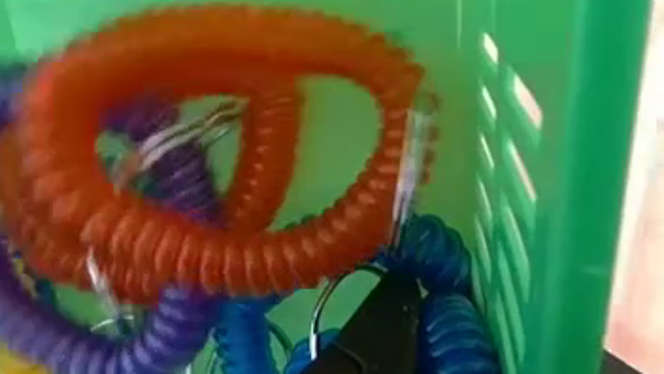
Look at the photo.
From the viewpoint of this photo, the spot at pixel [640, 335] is 25.1 cm away.
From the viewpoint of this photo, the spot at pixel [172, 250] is 10.1 cm away.
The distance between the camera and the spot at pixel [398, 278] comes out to 9.8 cm.
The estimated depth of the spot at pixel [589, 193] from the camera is 4.8 cm.
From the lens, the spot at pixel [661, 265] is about 25.5 cm away.
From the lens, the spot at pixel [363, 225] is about 9.4 cm away.
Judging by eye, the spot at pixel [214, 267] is 10.0 cm from the camera.
